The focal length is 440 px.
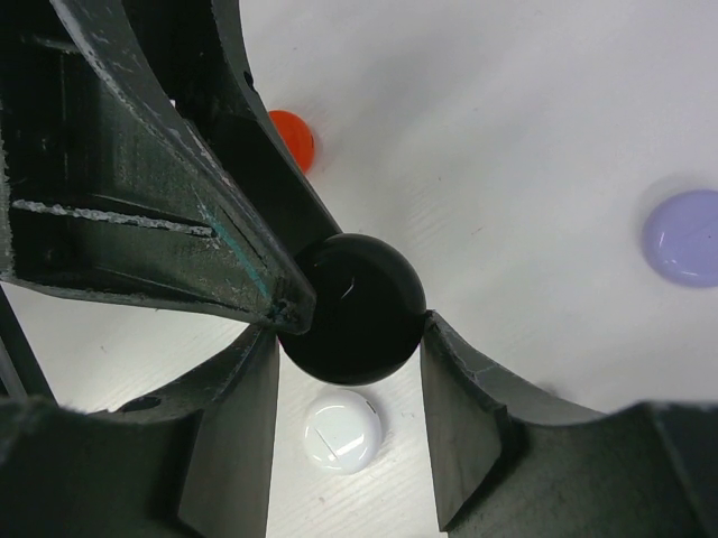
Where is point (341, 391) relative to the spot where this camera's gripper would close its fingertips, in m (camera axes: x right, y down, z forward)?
(-0.009, 0.057, 0.116)

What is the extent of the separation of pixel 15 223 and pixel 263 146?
0.244ft

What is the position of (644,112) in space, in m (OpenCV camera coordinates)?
(0.156, -0.086, 0.236)

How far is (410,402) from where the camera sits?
262 millimetres

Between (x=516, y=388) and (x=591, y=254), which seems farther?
(x=591, y=254)

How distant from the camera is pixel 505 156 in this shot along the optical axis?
0.835 ft

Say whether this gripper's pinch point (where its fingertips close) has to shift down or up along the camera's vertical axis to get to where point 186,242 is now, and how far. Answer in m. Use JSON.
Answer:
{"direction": "up", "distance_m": 0.024}

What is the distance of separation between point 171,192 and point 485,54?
222mm

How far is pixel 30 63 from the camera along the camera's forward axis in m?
0.098

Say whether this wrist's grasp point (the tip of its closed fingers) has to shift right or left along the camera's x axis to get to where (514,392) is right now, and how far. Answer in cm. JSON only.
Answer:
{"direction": "right", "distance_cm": 3.0}

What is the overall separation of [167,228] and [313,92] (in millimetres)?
205

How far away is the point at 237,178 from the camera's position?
0.506ft

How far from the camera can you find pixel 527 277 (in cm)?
24.8

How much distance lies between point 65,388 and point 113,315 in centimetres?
7.1

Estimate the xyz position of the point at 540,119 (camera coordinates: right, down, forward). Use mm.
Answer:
(104, -87, 250)

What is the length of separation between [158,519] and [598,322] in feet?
0.785

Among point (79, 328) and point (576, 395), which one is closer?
point (576, 395)

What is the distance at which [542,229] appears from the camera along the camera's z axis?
0.247m

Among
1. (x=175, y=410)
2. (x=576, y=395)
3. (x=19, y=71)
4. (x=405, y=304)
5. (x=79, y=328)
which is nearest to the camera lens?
(x=175, y=410)

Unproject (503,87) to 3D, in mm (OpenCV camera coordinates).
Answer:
(85, -108, 256)

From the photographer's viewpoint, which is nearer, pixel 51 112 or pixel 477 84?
pixel 51 112

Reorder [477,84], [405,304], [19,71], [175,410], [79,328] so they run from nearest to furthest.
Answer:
1. [175,410]
2. [19,71]
3. [405,304]
4. [477,84]
5. [79,328]

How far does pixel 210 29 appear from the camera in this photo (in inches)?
5.56

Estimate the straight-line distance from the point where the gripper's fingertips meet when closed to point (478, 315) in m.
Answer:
0.127

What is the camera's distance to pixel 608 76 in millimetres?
242

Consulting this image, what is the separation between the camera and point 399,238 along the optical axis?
268 millimetres

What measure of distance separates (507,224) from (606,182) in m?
0.057
